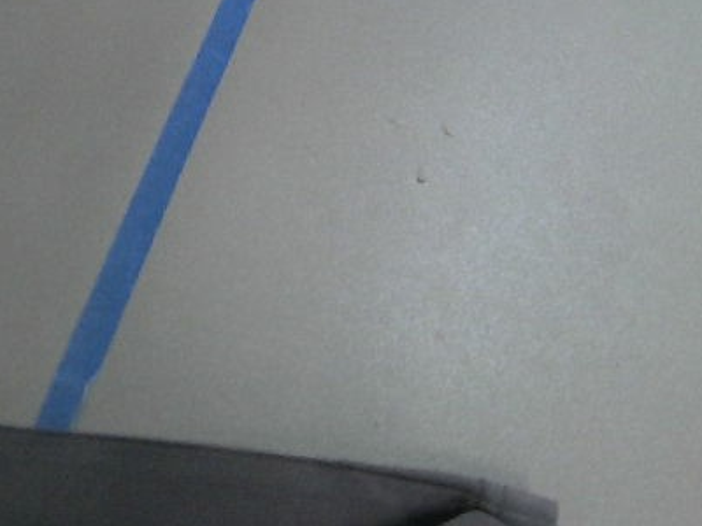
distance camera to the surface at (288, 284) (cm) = 23
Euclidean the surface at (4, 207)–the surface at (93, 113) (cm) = 4
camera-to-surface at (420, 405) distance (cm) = 22
